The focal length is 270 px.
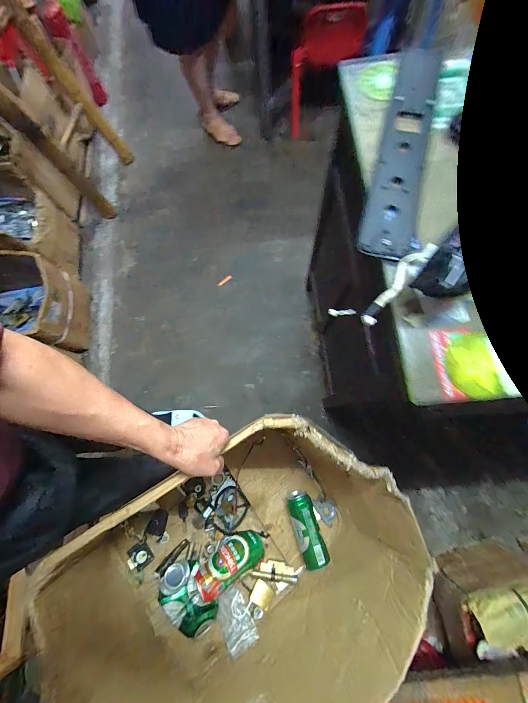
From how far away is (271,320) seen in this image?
4.149 feet

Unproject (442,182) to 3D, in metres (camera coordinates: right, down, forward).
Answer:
(0.280, -0.265, 0.430)

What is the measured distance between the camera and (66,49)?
1719 mm

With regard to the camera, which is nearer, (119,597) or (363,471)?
(363,471)

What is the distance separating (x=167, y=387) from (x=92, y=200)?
107.1 cm

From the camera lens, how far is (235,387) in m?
1.17

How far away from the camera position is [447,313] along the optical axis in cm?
37.7

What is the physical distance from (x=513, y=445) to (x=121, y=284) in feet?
6.14

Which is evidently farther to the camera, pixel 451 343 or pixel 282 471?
pixel 282 471

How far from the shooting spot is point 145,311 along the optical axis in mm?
1325

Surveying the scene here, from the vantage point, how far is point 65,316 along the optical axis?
1059 millimetres

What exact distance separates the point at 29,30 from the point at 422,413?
2515 millimetres

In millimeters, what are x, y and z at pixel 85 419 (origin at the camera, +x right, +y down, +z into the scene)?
(-190, 72, 292)

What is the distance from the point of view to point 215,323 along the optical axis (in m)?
1.27

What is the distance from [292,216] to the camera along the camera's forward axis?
1.44 metres

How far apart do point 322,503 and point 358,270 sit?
0.89m

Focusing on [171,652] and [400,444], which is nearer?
[171,652]

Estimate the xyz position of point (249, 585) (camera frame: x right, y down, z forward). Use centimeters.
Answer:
(-3.5, 56.0, 65.6)

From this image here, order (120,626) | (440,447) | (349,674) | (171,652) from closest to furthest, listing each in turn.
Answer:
1. (349,674)
2. (120,626)
3. (171,652)
4. (440,447)

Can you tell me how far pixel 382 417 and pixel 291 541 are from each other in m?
0.74

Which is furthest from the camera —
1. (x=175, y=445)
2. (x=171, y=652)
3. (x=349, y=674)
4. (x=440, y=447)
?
(x=440, y=447)

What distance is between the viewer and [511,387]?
1.151 ft

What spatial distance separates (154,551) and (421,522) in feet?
3.07
